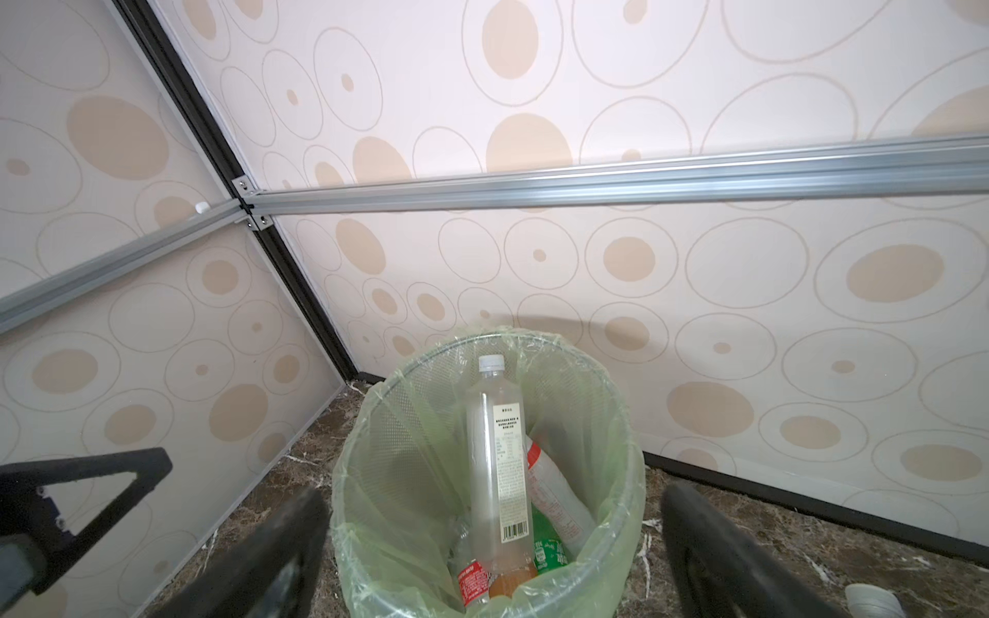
The bin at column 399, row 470 is to the right of the end effector, true?
[A] Yes
[B] No
-> B
How far away along the pointing direction is the bin from the gripper fingertips?
[A] 21.0 centimeters
[B] 31.1 centimeters
-> A
